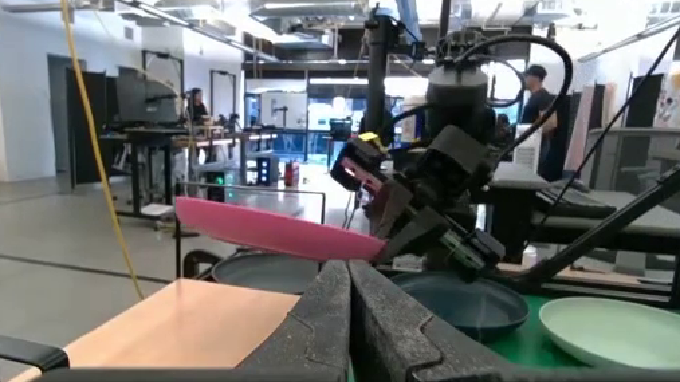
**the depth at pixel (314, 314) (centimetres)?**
7.5 centimetres.

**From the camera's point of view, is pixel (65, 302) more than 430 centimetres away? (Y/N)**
N.

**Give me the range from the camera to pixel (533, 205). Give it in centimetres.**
105.1 centimetres.

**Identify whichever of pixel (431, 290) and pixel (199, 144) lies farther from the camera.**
Pixel (199, 144).

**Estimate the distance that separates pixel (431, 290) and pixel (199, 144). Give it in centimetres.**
441.4 centimetres.

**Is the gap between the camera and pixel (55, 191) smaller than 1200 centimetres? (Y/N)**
Y.

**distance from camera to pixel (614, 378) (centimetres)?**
3.6 centimetres.

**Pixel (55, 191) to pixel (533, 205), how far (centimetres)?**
573.7 centimetres.

